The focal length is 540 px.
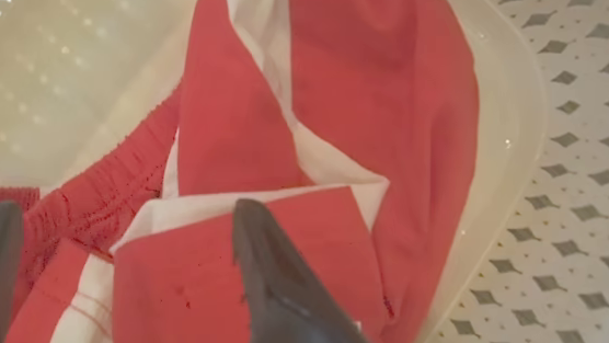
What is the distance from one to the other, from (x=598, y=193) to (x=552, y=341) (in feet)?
0.149

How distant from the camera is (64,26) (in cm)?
16.7

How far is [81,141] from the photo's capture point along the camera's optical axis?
176mm

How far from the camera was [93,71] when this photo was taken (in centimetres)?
17.6

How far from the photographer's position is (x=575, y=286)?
185 millimetres

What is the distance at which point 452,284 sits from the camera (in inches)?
8.36

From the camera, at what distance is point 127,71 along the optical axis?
180 mm

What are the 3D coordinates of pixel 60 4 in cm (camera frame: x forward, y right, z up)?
(16.3, -7.9, 5.5)

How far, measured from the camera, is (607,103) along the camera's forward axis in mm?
176

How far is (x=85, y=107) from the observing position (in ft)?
0.577

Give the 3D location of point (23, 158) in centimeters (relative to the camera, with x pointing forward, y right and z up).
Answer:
(16.9, -9.6, 0.4)

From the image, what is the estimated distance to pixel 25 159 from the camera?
169 millimetres

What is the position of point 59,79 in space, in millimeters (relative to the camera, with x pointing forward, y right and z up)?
(171, -83, 32)
